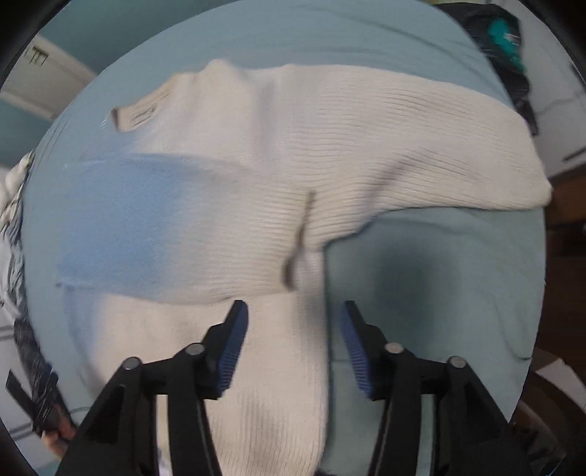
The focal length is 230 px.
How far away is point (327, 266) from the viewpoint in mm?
263

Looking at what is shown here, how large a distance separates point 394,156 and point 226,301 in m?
0.280

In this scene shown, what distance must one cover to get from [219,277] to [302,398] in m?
0.193

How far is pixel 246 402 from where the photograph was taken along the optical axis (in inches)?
10.25

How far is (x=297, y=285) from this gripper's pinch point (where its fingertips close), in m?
0.130

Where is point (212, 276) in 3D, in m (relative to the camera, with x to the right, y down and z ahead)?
(-0.101, 0.036, 0.264)

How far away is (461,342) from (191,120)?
52.3cm

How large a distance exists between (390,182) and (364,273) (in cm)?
11.6

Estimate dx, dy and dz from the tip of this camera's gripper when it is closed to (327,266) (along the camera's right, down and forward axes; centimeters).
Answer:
(3.8, -1.5, 13.4)

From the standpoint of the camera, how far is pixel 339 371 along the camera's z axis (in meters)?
0.253

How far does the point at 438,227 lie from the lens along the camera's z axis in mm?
249

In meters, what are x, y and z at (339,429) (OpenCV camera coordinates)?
(0.066, 0.268, 0.247)

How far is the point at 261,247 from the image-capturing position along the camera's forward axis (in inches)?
10.29

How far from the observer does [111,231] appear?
291 millimetres

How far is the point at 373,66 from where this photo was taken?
0.259 m

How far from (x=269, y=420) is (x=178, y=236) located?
294 millimetres

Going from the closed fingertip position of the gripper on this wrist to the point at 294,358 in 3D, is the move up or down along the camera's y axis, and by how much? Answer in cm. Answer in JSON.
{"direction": "down", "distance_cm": 10.0}

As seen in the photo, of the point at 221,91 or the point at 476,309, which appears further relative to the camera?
the point at 221,91

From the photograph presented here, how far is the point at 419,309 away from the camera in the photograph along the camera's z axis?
244mm

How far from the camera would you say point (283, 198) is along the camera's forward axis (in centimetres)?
26.3

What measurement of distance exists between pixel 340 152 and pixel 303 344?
9.43 inches

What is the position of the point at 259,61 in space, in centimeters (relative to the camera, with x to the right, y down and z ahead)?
(-6.1, -32.5, 28.9)

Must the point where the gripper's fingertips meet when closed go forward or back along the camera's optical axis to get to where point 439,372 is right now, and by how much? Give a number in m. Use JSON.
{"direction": "back", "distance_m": 0.065}
